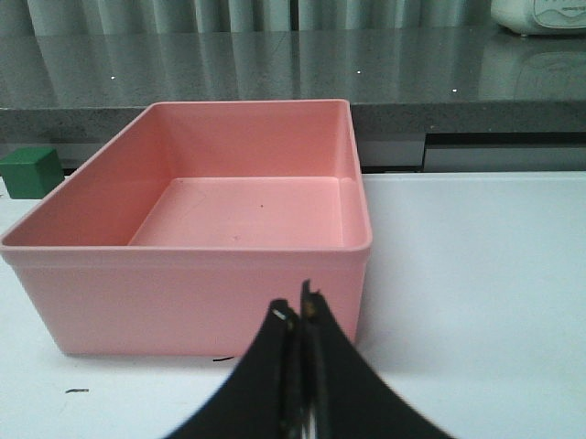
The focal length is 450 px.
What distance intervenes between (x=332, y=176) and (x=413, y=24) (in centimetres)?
70.5

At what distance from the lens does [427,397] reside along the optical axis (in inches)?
11.68

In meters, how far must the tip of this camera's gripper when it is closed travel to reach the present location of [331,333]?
0.025

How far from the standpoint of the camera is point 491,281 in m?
0.398

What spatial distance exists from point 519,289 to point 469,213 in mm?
128

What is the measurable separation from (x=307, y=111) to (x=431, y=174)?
18.5 centimetres

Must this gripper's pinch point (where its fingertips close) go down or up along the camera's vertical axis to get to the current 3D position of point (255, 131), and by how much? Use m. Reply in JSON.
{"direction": "up", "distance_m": 0.127}

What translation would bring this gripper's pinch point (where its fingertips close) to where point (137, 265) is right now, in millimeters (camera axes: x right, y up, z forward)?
(-98, -3, 165)

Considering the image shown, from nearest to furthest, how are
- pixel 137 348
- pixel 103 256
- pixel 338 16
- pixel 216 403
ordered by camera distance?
pixel 216 403, pixel 103 256, pixel 137 348, pixel 338 16

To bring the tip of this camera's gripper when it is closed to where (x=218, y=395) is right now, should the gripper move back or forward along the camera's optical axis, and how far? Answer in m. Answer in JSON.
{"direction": "back", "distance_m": 0.043}

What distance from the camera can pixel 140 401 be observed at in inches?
11.85

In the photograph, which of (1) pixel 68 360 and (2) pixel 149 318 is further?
(1) pixel 68 360

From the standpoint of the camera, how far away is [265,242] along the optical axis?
1.490 ft

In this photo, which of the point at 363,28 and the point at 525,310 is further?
the point at 363,28

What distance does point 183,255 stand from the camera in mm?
275

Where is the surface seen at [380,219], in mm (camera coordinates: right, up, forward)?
(99, -11, 496)

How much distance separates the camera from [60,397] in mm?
306

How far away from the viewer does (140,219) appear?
0.487m

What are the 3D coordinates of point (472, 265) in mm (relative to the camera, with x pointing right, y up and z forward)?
(167, -52, 418)

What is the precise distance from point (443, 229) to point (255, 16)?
2.832 feet

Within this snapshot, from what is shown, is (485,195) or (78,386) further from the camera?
(485,195)

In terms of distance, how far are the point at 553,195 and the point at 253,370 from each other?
0.545 metres

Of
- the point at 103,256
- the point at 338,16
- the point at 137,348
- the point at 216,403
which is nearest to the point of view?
the point at 216,403

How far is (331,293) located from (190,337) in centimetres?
10.7

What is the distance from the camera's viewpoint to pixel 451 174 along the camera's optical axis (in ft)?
1.918

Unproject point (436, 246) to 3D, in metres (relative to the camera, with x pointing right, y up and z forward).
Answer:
(0.145, -0.037, 0.447)

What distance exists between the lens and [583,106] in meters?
0.529
